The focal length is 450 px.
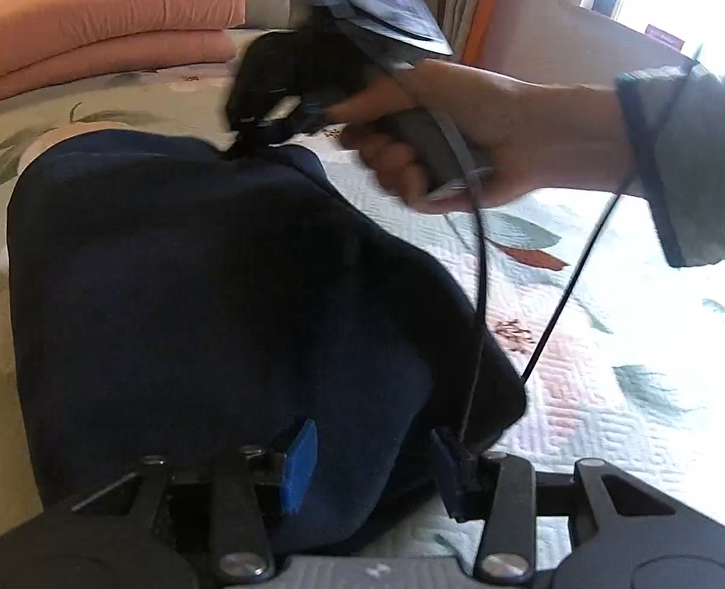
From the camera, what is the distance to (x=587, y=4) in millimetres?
1179

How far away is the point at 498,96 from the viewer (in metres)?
0.18

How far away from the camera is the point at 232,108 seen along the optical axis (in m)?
0.23

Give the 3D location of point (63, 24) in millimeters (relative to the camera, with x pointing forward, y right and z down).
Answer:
(532, -513, -474)

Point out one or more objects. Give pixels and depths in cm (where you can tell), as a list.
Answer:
- flowered bed cover (589,333): 33.5 cm
- black cable (478,291)
- navy garment (212,291)

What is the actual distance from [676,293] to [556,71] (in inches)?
50.01

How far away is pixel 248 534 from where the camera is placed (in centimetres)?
6.4

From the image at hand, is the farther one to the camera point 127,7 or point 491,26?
point 491,26

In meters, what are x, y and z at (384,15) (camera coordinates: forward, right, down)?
(0.200, 0.010, -0.145)

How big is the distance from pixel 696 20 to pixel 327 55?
5.033 ft

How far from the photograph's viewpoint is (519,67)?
4.811ft

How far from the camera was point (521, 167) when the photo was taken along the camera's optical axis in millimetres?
193

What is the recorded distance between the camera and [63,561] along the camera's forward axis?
0.164ft

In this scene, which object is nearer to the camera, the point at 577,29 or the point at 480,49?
the point at 577,29

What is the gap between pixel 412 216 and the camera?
1.367ft

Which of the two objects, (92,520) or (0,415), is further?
(0,415)

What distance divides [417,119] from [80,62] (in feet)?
2.45

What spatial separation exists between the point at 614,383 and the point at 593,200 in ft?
1.37
